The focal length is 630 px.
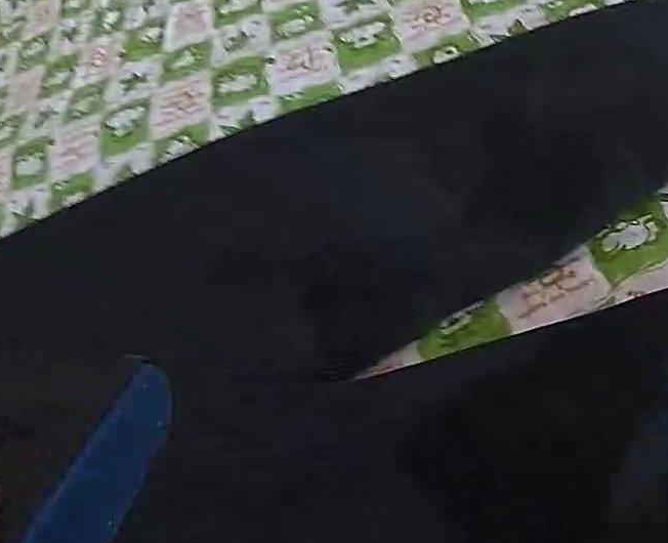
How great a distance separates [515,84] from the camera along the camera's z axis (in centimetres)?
29.2

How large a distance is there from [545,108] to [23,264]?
0.299 m

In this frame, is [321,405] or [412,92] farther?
[412,92]

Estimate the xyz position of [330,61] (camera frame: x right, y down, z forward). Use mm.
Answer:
(-4, -124, 361)

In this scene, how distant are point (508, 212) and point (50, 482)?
0.734 feet

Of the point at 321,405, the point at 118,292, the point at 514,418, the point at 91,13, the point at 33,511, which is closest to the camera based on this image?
the point at 33,511

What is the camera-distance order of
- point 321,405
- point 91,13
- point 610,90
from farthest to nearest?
point 91,13, point 610,90, point 321,405

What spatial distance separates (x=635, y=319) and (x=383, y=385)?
93 mm

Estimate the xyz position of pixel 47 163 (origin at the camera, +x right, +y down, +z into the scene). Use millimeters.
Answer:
(-196, -66, 394)

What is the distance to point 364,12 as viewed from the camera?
38.0cm

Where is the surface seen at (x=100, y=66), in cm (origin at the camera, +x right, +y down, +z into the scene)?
(-18.2, -14.8, 44.0)

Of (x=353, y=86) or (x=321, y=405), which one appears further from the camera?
(x=353, y=86)

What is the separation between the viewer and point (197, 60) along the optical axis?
404 millimetres

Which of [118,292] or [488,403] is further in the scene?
[118,292]

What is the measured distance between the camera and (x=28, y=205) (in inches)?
14.99

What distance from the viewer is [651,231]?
0.229 metres

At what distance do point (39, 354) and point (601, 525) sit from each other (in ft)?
0.881

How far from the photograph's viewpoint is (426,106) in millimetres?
305

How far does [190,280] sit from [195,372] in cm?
5.1

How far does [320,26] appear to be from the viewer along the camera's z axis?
38.5 cm

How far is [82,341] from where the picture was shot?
11.85 inches

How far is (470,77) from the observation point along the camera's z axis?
30.5 cm

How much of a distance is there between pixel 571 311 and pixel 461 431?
6.5cm
